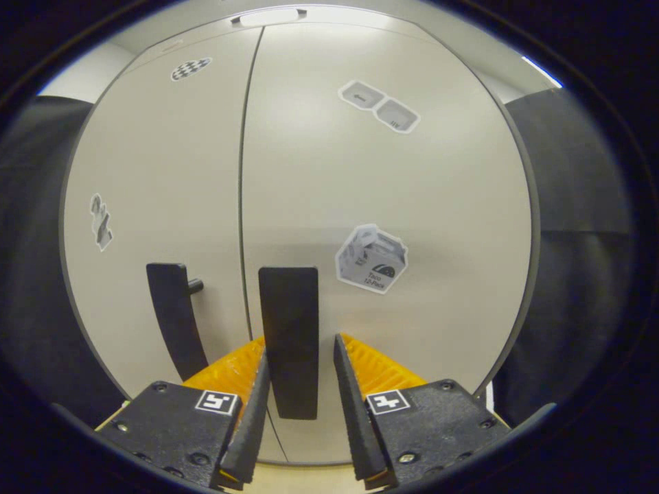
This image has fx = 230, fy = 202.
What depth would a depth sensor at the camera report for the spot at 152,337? 136 millimeters from the camera.
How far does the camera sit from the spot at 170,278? 95 millimeters, roughly.
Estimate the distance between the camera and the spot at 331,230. That's 139 millimeters.
